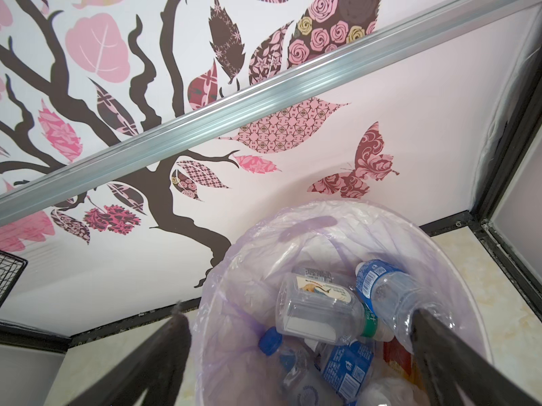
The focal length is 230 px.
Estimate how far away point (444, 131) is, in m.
0.41
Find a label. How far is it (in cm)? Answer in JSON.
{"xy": [332, 291], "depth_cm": 30.7}
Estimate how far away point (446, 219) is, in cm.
56.1
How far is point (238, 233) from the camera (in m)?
0.51
